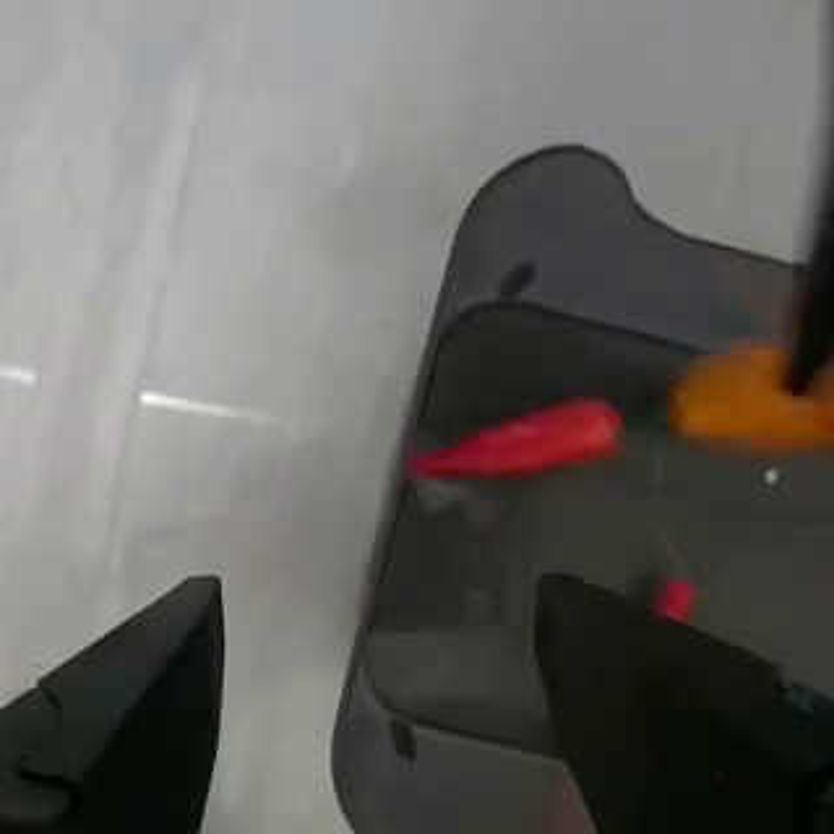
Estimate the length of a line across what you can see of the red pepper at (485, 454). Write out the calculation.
Actual size ≈ 5.6 cm
Endpoints: (410, 473), (620, 420)
Size in the image = √((620 − 410)² + (473 − 420)²) = 217 px
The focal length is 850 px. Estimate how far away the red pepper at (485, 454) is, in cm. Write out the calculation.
Distance = focal length × actual size ÷ size in the image = 850 × 5.6 ÷ 217 = 21.9 cm
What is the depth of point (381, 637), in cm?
22.8
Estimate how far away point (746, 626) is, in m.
0.231
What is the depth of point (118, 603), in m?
0.229
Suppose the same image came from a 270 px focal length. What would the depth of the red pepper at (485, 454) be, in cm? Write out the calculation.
Distance = focal length × actual size ÷ size in the image = 270 × 5.6 ÷ 217 = 7.0 cm
